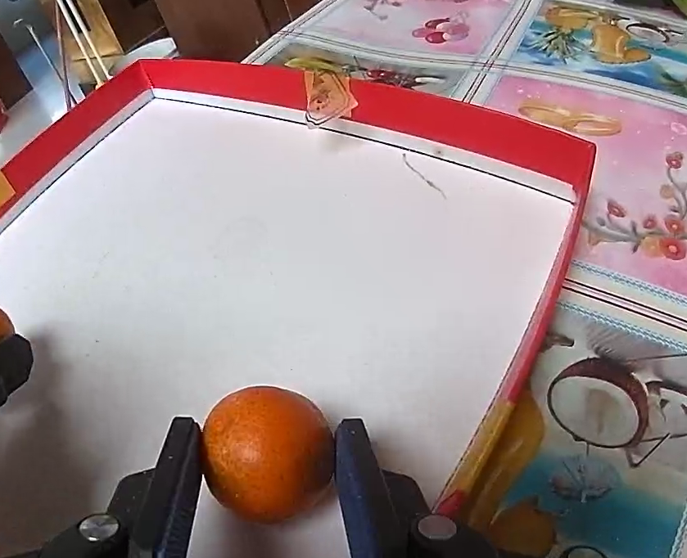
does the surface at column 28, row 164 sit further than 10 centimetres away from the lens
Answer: Yep
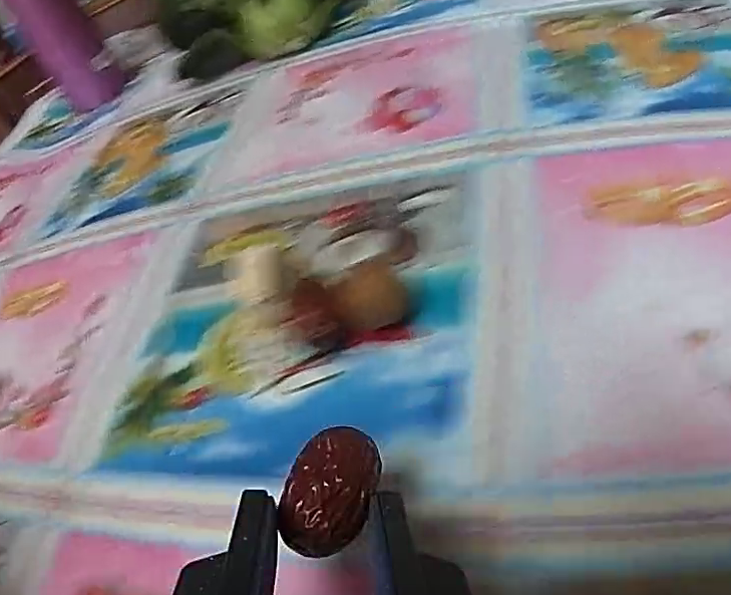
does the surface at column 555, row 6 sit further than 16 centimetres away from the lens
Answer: Yep
